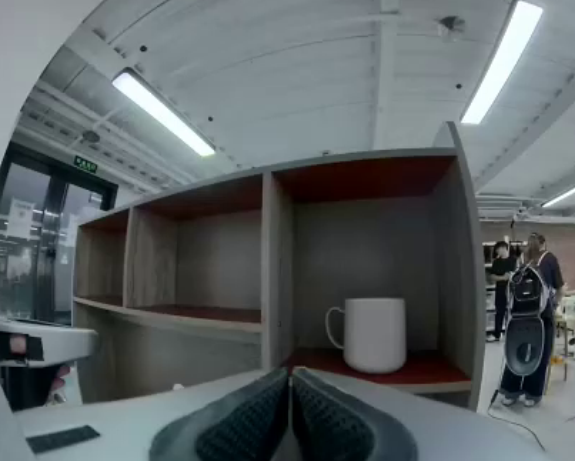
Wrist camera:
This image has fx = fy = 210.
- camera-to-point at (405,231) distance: 345 mm.
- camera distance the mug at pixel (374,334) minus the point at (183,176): -3016 mm.
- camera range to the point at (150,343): 471 mm.
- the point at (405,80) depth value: 1687 mm.
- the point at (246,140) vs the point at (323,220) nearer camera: The point at (323,220).
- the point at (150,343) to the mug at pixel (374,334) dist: 561 mm.
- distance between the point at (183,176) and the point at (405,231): 3552 mm.
